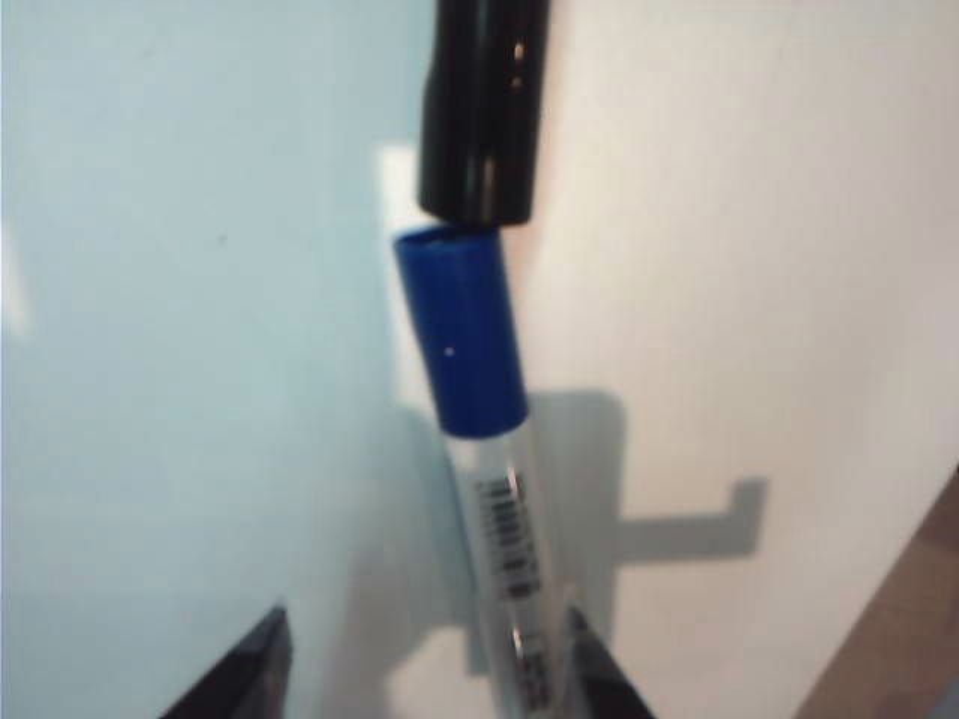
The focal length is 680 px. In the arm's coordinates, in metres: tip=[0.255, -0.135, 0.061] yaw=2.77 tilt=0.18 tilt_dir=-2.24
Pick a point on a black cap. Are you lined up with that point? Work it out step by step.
Black cap: at (480, 122)
Spot straight below the gripper: (433, 505)
Offset right in the picture ≈ 0.006 m
Offset up in the picture ≈ 0.067 m
Picture right, in the arm's axes = (cos(yaw), sin(yaw)) = (cos(2.77), sin(2.77)) = (-0.932, 0.363)
Picture up, in the arm's axes = (-sin(yaw), cos(yaw)) = (-0.363, -0.932)
Move = offset right × picture right + offset up × picture up = 0.006 × (-0.932, 0.363) + 0.067 × (-0.363, -0.932) = (-0.030, -0.060) m
Goal = tip + move = (0.255, -0.135) + (-0.030, -0.060) = (0.225, -0.195) m
Distance to move = √((-0.030)² + (-0.060)²) = 0.067 m
Lined up (within 0.02 m)? 0.067 ≥ 0.02, so no
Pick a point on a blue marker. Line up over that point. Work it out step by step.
Blue marker: at (466, 337)
Spot straight below the gripper: (433, 505)
Offset right in the picture ≈ 0.005 m
Offset up in the picture ≈ 0.036 m
Picture right, in the arm's axes = (cos(yaw), sin(yaw)) = (cos(2.77), sin(2.77)) = (-0.932, 0.363)
Picture up, in the arm's axes = (-sin(yaw), cos(yaw)) = (-0.363, -0.932)
Move = offset right × picture right + offset up × picture up = 0.005 × (-0.932, 0.363) + 0.036 × (-0.363, -0.932) = (-0.018, -0.032) m
Goal = tip + move = (0.255, -0.135) + (-0.018, -0.032) = (0.237, -0.167) m
Distance to move = √((-0.018)² + (-0.032)²) = 0.037 m
Lined up to begin with (within 0.02 m)? 0.037 ≥ 0.02, so no
